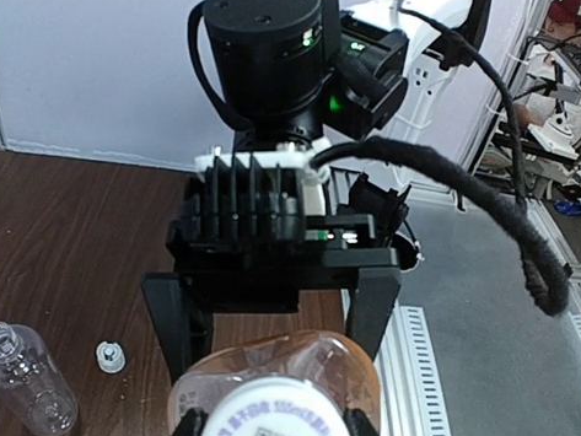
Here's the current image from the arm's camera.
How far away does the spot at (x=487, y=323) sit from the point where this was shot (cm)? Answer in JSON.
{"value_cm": 60.4}
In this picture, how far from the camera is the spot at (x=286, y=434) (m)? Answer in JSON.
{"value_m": 0.069}
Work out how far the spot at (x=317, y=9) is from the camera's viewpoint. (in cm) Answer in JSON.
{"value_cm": 17.2}
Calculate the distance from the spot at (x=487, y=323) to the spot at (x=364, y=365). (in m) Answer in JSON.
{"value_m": 0.581}
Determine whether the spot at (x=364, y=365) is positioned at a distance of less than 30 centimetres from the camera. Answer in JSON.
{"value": true}
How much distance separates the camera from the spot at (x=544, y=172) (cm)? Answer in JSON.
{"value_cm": 129.0}
